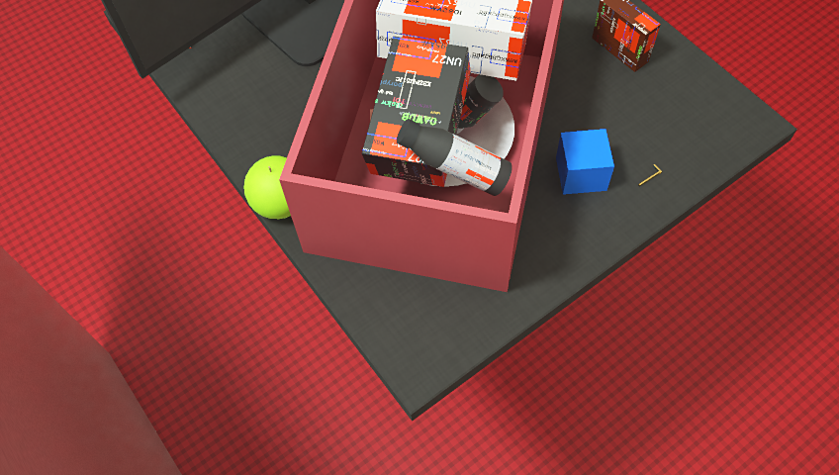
<question>Does the bottle at pixel x=479, y=100 appear closer to the camera than the surface at x=551, y=362 in this picture?</question>
<answer>Yes</answer>
<question>Please report the distance between the lens and the box at pixel x=462, y=26. Use millimetres.</question>
<answer>1004</answer>
<question>Between the surface at x=112, y=299 and the surface at x=245, y=187, which is nearer the lens?</question>
<answer>surface at x=245, y=187</answer>
<question>Distance, the bottle at pixel x=479, y=100 to the box at pixel x=462, y=26? Use millimetres.</question>
<answer>96</answer>
<question>which one closer to camera, the surface at x=349, y=165 or the surface at x=330, y=196?</question>
<answer>surface at x=330, y=196</answer>
<question>Give me the direct distance from the surface at x=684, y=227 to the surface at x=330, y=196. Use millimetres.</question>
<answer>1398</answer>
<question>How far from the camera would you say the surface at x=684, y=227 is? Use millimetres.</question>
<answer>2086</answer>
<question>If I drew a straight line from the surface at x=245, y=187 to the surface at x=551, y=362, how long would it be? Use millimetres.</question>
<answer>1089</answer>
